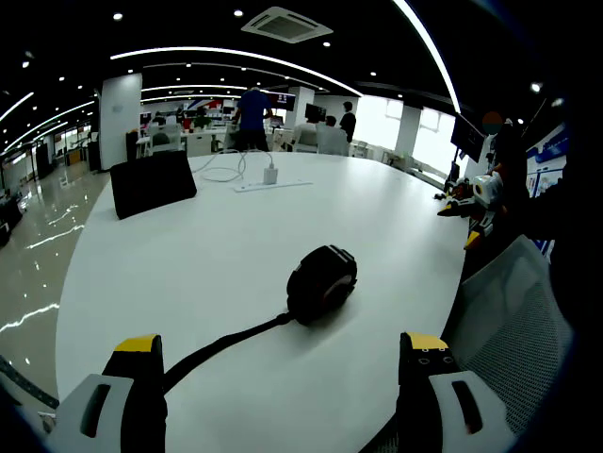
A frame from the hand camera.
[request] Find the distance between the spot at (x=166, y=363) and the camera. (Unit: cm) Round it. Number only.
[reply] 15
[request] The spot at (x=334, y=356) vs the spot at (x=306, y=326), which is nearer the lens?
[reply] spot at (x=334, y=356)
[request] Estimate the true distance between the spot at (x=207, y=209) and the spot at (x=166, y=363). (Unit: cm) Round it. Number only.
[reply] 36
[request] Need depth of the spot at (x=159, y=135) from the camera. (Unit: cm) Round it. Number only.
[reply] 215
